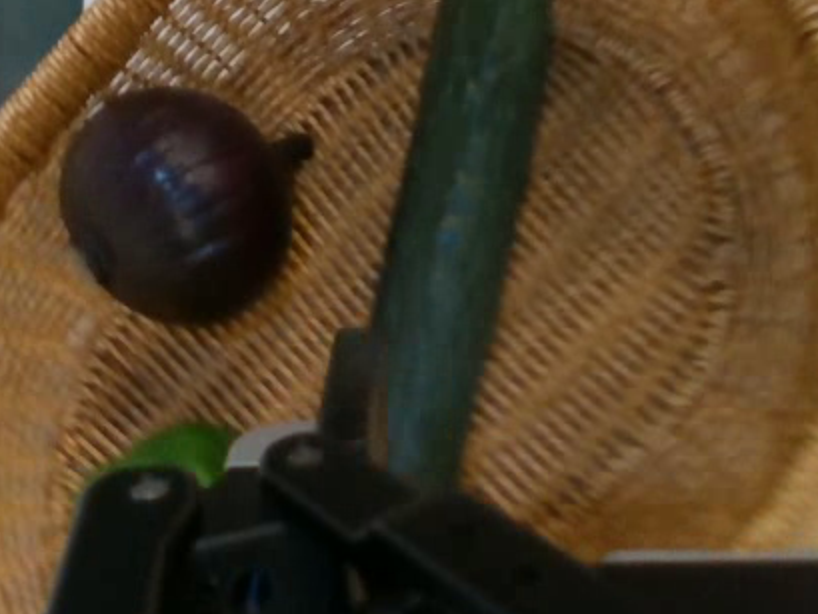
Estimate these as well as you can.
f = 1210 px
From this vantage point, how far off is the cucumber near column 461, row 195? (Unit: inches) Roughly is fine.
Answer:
Its depth is about 14 in.
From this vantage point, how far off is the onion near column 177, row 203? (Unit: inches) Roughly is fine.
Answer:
Its depth is about 15 in.
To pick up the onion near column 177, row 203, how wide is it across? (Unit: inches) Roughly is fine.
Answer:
Around 3 in across.
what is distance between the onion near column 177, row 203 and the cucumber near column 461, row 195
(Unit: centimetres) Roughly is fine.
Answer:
~9 cm
